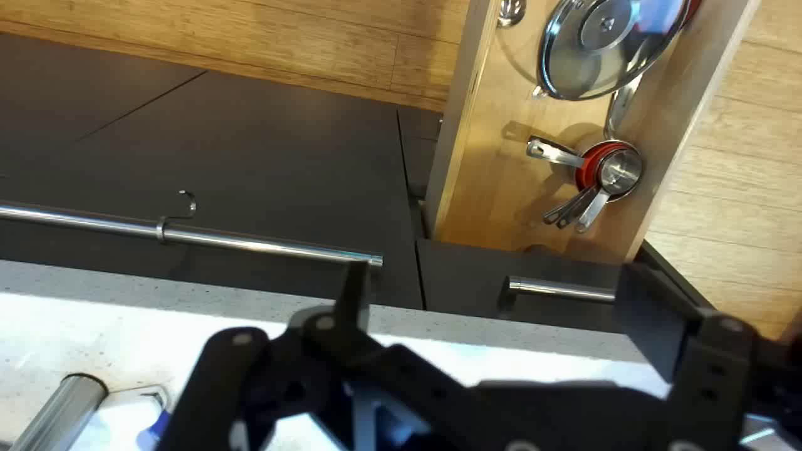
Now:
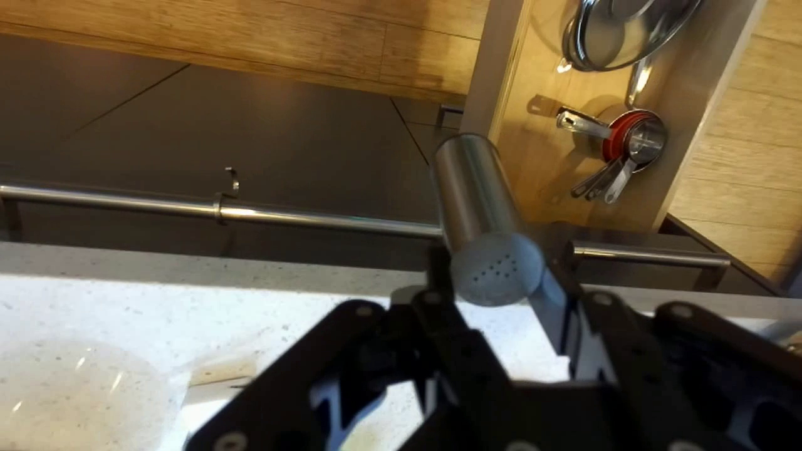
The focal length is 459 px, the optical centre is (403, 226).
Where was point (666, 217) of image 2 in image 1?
[642, 247]
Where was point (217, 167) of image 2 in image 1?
[193, 182]
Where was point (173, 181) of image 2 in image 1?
[146, 196]
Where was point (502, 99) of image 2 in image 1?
[463, 130]
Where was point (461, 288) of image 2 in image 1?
moved
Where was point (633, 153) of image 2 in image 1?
[606, 183]
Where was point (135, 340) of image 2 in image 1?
[72, 349]
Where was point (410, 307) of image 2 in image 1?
on the gripper
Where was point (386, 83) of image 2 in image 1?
[397, 92]
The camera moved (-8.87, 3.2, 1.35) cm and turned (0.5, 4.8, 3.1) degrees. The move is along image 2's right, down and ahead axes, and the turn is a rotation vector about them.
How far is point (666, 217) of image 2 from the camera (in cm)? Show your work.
In image 1: (642, 247)
Lens distortion: small
Without the rotation = (642, 247) rotated by (-0.5, -4.8, -3.1) degrees = (596, 239)
Shift in x = 596 - 666 = -70 px
Pixels from centre = 596 - 403 = 193 px
Depth = (focal length * move right - pixels from centre * move ahead) / shift = (459 * (-8.87) - 193 * 1.35) / (-70) = (-4071.33 - 260.55) / (-70) = -4331.88 / (-70) = 61.9 cm
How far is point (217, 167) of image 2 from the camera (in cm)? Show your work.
In image 1: (193, 182)
Lens distortion: small
Without the rotation = (193, 182) rotated by (-0.5, -4.8, -3.1) degrees = (143, 197)
Shift in x = 143 - 217 = -74 px
Pixels from centre = 143 - 403 = -260 px
Depth = (focal length * move right - pixels from centre * move ahead) / shift = (459 * (-8.87) - (-260) * 1.35) / (-74) = (-4071.33 - (-351)) / (-74) = -3720.33 / (-74) = 50.3 cm
